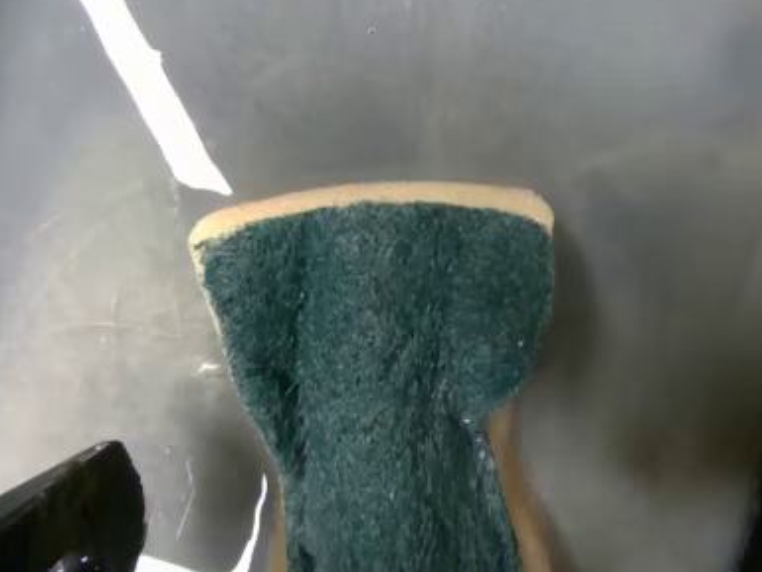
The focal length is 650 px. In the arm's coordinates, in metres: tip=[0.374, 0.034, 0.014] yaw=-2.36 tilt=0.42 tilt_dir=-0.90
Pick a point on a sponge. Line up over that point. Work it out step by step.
Sponge: pixel (381, 384)
Going straight down, the gripper lands at: (453, 476)
Offset right in the picture ≈ -0.011 m
Offset up in the picture ≈ 0.015 m
Picture right, in the arm's axes = (cos(yaw), sin(yaw)) = (cos(-2.36), sin(-2.36)) = (-0.710, -0.704)
Picture up, in the arm's axes = (-sin(yaw), cos(yaw)) = (0.704, -0.710)
Move = offset right · picture right + offset up · picture up = -0.011 · (-0.710, -0.704) + 0.015 · (0.704, -0.710) = (0.018, -0.003) m
Target = tip + move = (0.374, 0.034) + (0.018, -0.003) = (0.392, 0.031) m
Length of the move = √(0.018² + (-0.003)²) = 0.018 m
Lined up before moving (within 0.02 m)? 0.018 < 0.02, so yes
